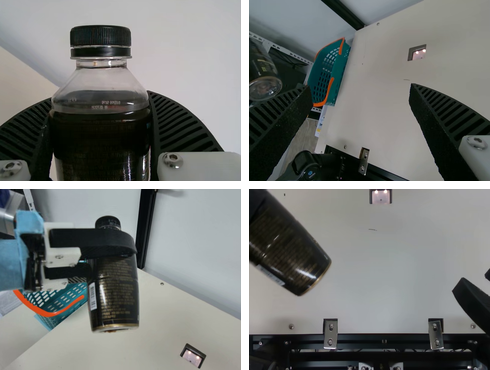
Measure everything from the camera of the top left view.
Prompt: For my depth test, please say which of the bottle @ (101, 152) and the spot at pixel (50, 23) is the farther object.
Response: The spot at pixel (50, 23)

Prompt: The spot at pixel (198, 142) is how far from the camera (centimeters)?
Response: 8.0cm

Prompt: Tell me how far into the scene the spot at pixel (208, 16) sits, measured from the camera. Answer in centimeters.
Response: 58.5cm

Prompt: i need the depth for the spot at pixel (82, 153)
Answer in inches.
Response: 3.5in

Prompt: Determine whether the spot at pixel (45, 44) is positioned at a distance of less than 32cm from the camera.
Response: No

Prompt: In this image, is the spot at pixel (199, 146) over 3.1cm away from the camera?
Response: Yes

